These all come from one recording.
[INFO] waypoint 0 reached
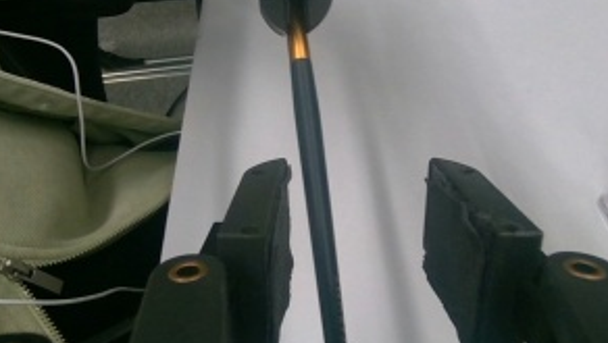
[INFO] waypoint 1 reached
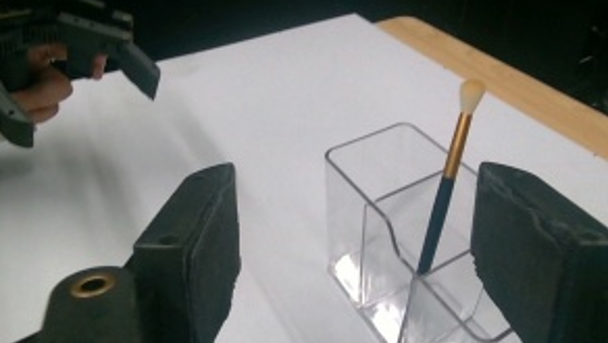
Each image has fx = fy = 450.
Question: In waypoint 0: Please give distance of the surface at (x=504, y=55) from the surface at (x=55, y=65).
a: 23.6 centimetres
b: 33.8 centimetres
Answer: b: 33.8 centimetres

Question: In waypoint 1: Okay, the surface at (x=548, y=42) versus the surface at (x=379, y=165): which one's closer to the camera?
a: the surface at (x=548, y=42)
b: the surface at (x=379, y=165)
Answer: b: the surface at (x=379, y=165)

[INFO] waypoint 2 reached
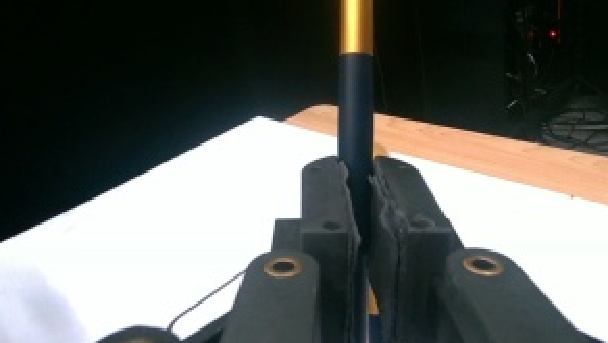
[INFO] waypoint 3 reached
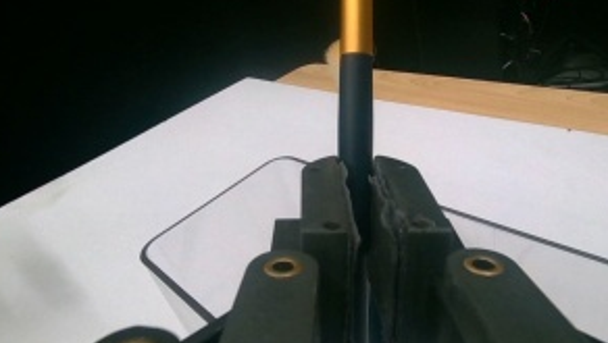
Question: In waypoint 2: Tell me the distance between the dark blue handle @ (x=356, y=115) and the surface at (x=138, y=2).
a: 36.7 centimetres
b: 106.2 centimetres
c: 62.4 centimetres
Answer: b: 106.2 centimetres

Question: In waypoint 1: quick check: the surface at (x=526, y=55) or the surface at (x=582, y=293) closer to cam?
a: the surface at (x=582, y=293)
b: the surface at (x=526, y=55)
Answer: a: the surface at (x=582, y=293)

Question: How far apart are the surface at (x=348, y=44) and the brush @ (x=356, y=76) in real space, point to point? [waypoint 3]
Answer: 0.7 centimetres

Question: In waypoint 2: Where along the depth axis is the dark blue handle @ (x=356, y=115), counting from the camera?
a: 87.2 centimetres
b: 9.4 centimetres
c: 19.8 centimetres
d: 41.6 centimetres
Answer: b: 9.4 centimetres

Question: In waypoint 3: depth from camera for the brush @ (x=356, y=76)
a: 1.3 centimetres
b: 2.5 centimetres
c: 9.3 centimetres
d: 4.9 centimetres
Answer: c: 9.3 centimetres

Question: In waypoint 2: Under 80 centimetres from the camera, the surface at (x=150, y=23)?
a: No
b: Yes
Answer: a: No

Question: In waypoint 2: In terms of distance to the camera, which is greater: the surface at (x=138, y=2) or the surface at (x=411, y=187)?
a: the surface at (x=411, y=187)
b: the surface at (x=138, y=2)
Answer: b: the surface at (x=138, y=2)

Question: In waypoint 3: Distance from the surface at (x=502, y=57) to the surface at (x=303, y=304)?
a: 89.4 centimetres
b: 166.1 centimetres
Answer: b: 166.1 centimetres

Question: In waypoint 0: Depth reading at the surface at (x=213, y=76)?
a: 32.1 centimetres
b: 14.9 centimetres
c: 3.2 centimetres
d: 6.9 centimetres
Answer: a: 32.1 centimetres

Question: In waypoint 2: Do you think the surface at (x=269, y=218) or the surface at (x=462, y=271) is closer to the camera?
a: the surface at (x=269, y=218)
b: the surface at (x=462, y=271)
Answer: b: the surface at (x=462, y=271)

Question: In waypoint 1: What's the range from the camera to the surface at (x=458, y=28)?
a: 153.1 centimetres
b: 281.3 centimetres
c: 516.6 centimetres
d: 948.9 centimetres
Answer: a: 153.1 centimetres

